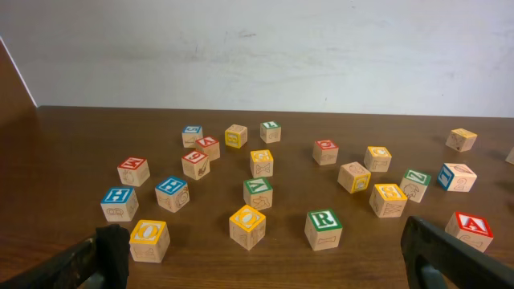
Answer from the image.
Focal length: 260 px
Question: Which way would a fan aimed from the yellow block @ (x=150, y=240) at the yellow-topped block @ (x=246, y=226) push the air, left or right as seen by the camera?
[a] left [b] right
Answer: [b] right

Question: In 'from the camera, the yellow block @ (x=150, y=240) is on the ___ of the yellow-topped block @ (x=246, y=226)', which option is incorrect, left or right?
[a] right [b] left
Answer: [a] right

